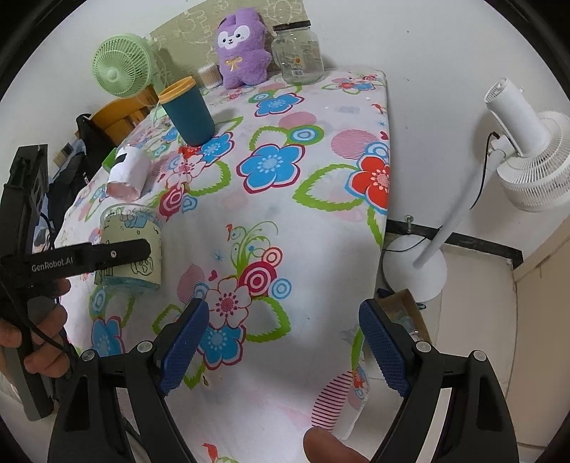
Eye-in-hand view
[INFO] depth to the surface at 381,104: 27.1 centimetres
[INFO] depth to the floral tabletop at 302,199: 20.2 centimetres
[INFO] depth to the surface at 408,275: 79.5 centimetres
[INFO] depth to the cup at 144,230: 18.0 centimetres
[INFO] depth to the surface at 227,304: 16.6 centimetres
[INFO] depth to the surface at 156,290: 18.9 centimetres
